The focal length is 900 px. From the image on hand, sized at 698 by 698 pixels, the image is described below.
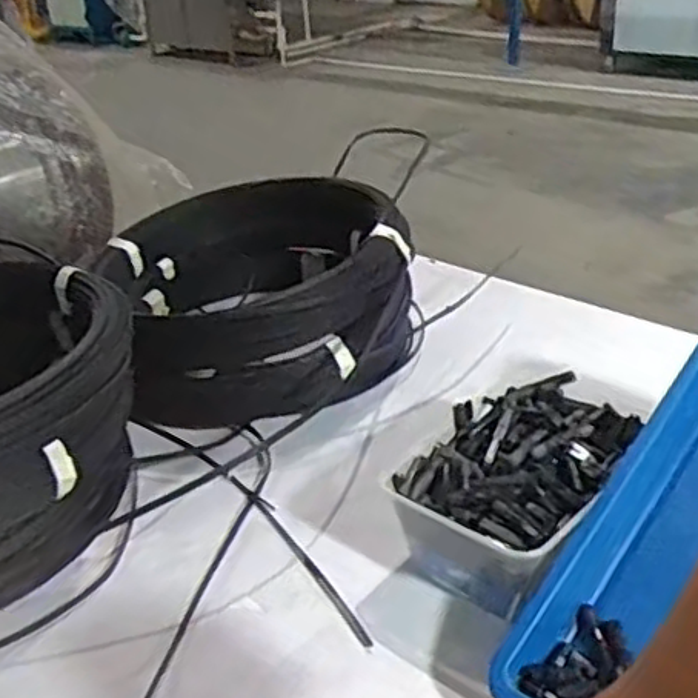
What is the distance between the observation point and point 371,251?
72.5cm

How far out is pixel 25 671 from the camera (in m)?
0.528

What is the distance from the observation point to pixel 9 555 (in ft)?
1.889

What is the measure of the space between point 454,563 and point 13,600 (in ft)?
0.945

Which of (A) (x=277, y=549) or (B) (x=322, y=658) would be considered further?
(A) (x=277, y=549)

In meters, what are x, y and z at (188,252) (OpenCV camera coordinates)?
(-0.159, -0.095, 0.898)

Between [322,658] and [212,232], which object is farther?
[212,232]

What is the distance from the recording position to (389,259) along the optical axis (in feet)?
2.439

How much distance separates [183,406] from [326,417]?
115 millimetres

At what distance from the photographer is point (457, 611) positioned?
0.554m

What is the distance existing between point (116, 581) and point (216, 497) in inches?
4.04

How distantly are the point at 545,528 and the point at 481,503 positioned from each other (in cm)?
4.0

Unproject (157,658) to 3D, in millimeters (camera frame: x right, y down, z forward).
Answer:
(-113, 183, 534)

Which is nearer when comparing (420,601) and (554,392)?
(420,601)

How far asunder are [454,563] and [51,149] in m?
1.209

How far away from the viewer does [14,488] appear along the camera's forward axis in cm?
54.8

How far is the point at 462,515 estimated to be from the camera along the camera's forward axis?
0.533 metres

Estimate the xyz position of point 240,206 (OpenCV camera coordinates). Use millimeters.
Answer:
(-109, -143, 912)

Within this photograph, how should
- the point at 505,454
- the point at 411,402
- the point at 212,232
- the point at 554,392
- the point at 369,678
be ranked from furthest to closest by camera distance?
the point at 212,232 → the point at 411,402 → the point at 554,392 → the point at 505,454 → the point at 369,678

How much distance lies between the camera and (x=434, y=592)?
0.568m

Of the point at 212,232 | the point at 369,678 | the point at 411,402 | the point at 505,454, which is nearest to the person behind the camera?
the point at 369,678

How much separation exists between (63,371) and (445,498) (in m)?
0.243

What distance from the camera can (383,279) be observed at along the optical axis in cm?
73.8
